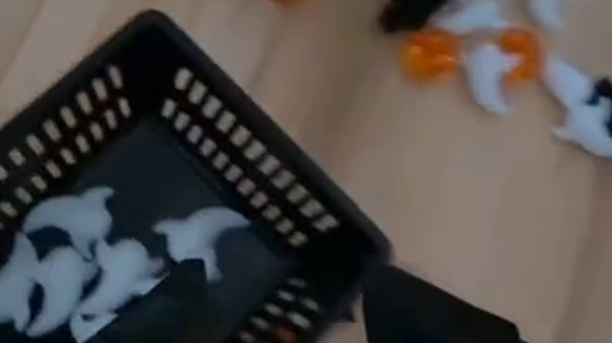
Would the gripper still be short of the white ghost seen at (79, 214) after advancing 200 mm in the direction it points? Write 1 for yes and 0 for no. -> 0
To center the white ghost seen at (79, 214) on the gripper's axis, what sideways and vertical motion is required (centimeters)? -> left by 7.1 cm, then down by 2.6 cm
